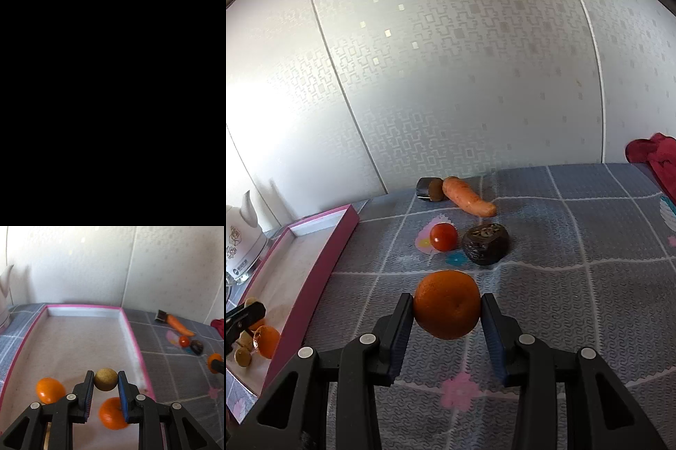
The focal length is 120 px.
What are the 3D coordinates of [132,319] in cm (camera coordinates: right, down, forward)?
(5.7, -5.0, 31.7)

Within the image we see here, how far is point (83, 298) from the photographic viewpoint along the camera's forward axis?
341 millimetres

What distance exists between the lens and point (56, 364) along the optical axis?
0.556ft

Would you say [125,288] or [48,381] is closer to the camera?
[48,381]

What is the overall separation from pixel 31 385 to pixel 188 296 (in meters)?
0.493

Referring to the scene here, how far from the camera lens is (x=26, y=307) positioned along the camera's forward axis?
0.942 feet

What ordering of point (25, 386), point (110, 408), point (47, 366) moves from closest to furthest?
point (110, 408), point (25, 386), point (47, 366)

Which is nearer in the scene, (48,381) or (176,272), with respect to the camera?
(48,381)

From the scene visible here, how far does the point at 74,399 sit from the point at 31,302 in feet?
1.265

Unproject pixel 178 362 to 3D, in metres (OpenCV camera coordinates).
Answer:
(0.139, 0.050, 0.217)

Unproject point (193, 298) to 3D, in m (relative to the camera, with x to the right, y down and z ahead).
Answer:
(0.300, -0.146, 0.351)

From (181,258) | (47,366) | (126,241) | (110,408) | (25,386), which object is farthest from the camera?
(181,258)

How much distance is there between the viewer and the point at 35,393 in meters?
0.125

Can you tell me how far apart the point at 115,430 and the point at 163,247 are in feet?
1.365

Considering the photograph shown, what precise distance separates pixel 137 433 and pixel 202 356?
245mm

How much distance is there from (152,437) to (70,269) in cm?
36.2

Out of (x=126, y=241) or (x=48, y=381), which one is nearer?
(x=48, y=381)

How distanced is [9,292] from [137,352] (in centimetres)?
44.5

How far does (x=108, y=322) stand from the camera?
0.277 metres

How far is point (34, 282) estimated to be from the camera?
28.2cm

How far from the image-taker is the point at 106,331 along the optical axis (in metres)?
0.253

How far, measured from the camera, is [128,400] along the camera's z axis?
0.235 ft

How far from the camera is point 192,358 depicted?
0.764 feet
